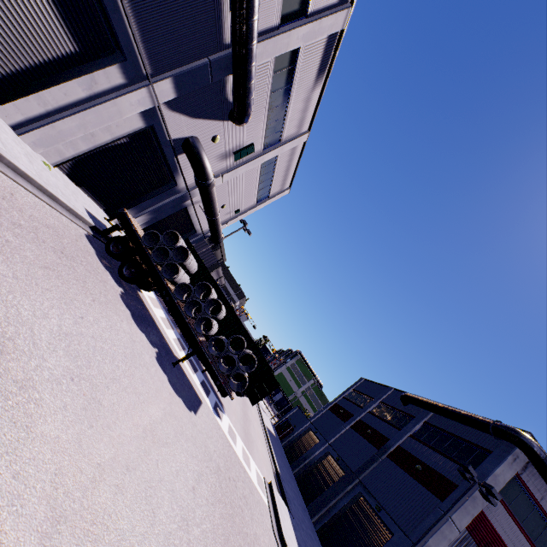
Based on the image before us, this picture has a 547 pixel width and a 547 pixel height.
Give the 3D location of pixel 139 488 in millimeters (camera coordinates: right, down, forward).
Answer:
(-2501, 4019, 5113)

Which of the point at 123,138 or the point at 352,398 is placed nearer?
the point at 123,138

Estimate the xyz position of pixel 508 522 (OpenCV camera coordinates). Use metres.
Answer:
(13.95, 14.76, 16.20)

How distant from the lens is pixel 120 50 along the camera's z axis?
9258 millimetres

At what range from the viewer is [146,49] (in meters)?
9.45

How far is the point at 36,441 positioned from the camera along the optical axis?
370 cm

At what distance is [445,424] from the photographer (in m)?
22.7

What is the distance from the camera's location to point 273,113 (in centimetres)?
1659

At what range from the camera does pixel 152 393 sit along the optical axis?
8133 mm

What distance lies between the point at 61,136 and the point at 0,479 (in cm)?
1136

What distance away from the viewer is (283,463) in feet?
86.1

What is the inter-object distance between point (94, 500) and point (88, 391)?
1.97m

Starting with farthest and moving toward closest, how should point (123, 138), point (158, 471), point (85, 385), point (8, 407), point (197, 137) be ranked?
point (197, 137)
point (123, 138)
point (158, 471)
point (85, 385)
point (8, 407)

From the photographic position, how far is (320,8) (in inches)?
474

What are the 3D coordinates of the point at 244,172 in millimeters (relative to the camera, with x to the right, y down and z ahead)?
(-2153, -7395, 19969)

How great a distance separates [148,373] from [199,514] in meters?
4.05

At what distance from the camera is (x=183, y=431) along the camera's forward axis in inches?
341

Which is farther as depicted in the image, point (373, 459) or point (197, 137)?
point (373, 459)

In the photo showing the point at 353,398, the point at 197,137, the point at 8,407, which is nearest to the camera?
the point at 8,407

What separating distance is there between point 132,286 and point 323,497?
2409cm

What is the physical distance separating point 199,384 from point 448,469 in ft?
59.6

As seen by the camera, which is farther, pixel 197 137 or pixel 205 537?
pixel 197 137

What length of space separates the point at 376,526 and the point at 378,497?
189 centimetres
